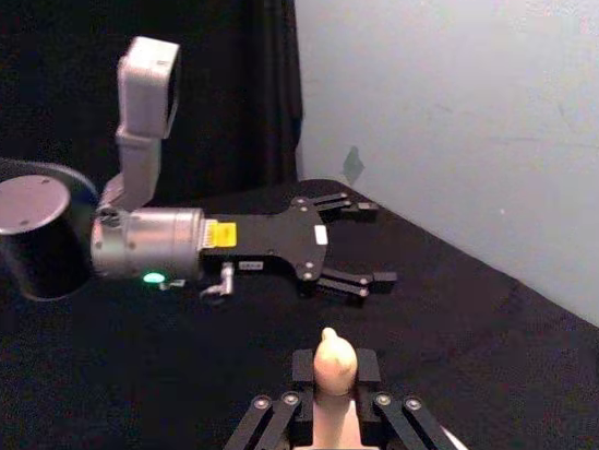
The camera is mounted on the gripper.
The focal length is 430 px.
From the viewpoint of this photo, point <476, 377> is 369 mm away.
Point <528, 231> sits 484 mm from the camera.
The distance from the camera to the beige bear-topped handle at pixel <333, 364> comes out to 144 mm.
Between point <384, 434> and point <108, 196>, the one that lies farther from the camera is point <108, 196>.
